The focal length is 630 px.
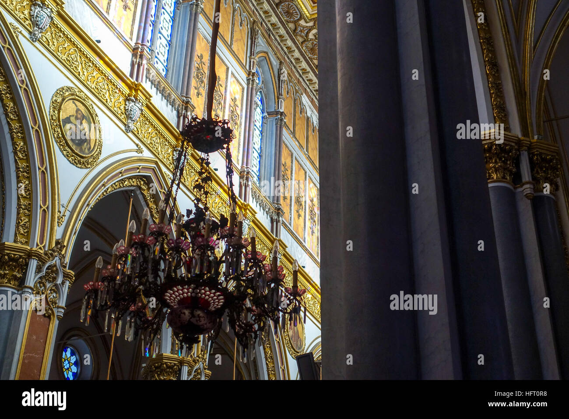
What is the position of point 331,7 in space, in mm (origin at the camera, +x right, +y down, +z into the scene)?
(250, -1070, 3363)

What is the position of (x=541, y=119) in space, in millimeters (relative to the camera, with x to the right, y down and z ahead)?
(3196, -1113, 7875)

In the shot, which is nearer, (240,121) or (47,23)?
(47,23)

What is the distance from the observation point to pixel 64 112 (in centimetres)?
789

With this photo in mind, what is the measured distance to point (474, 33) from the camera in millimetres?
7867

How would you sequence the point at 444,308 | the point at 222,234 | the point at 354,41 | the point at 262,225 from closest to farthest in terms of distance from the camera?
the point at 444,308, the point at 354,41, the point at 222,234, the point at 262,225

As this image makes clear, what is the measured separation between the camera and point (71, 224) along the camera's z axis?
7.71 m

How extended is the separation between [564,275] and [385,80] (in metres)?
4.89

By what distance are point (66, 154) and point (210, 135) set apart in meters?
1.87

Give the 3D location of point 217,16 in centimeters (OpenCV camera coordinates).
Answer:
(-79, -228, 749)

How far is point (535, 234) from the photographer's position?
6.90 m

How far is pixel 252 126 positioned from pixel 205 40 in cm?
205

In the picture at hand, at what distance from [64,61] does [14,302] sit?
10.3 ft

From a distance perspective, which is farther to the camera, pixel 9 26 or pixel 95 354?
pixel 95 354

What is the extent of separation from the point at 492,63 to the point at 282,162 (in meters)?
7.18

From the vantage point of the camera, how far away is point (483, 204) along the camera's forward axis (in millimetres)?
2904

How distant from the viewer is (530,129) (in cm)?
751

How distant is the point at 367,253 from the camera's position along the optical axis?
2.47 m

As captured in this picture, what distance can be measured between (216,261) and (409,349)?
424cm

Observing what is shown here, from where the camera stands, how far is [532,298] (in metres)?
6.53

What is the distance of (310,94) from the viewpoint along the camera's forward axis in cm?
1741

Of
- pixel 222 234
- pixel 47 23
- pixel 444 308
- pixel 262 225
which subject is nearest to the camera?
pixel 444 308

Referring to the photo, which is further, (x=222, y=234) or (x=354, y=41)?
(x=222, y=234)
